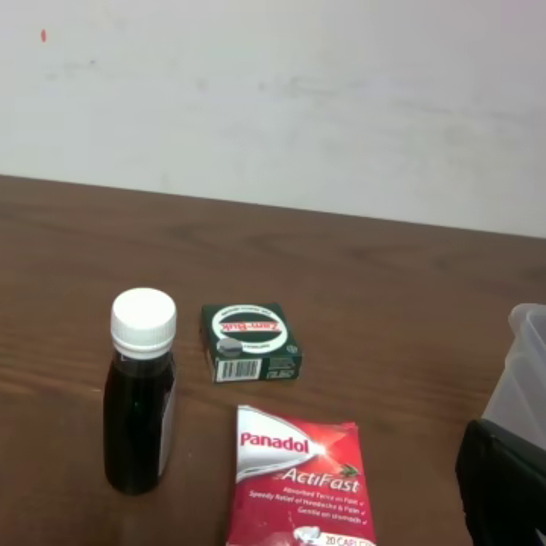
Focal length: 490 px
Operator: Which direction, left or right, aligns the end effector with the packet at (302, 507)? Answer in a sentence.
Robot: To grasp the packet at (302, 507), the jaws have to slide right.
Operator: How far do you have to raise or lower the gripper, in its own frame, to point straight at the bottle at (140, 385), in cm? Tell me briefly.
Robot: It's 7.5 cm down.
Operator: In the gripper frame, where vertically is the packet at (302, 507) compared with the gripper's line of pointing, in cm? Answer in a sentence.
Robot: According to the wrist camera, the packet at (302, 507) sits relative to the claw's center line at 13.0 cm down.
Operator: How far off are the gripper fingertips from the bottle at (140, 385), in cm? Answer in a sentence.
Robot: The distance from the fingertips to the bottle at (140, 385) is 13.9 cm.
